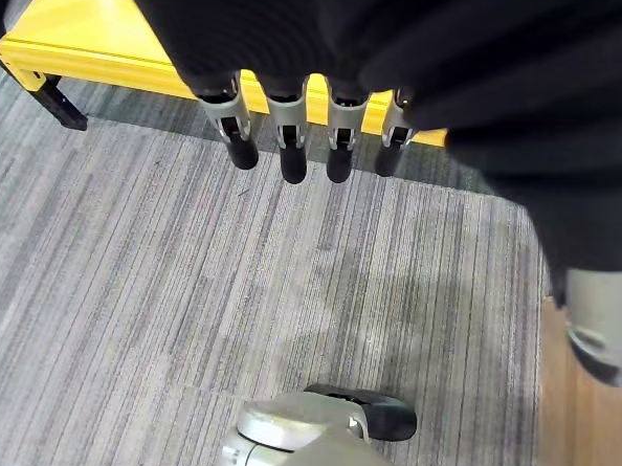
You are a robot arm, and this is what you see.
<question>Along the viewing direction, how far away is pixel (65, 429)?</question>
<answer>0.528 m</answer>
<question>Pixel (13, 391) and pixel (605, 420): which is further from the camera?</question>
<answer>Pixel (13, 391)</answer>
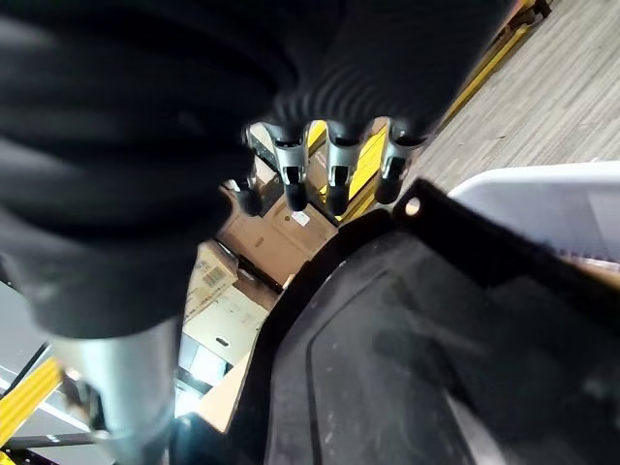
<question>Along the viewing direction, how far away is pixel (406, 353)?</question>
<answer>0.167 m</answer>
<question>Pixel (372, 217) and pixel (196, 246): which is further from the camera?</question>
<answer>Pixel (372, 217)</answer>
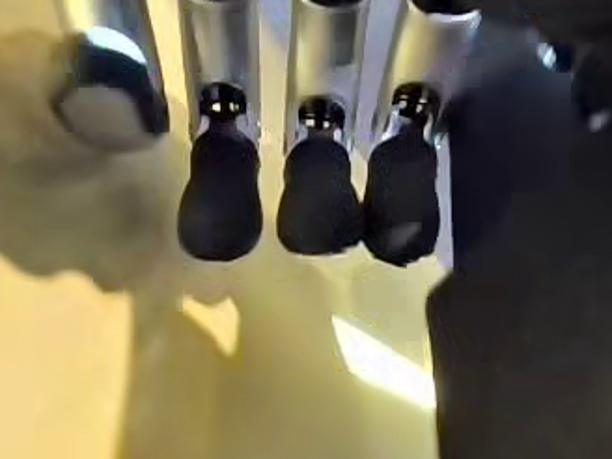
<question>Along the viewing direction, how far away is pixel (155, 454)?</question>
<answer>0.112 m</answer>
<question>Pixel (525, 256) and pixel (27, 260): which is further from the camera?</question>
<answer>Pixel (27, 260)</answer>
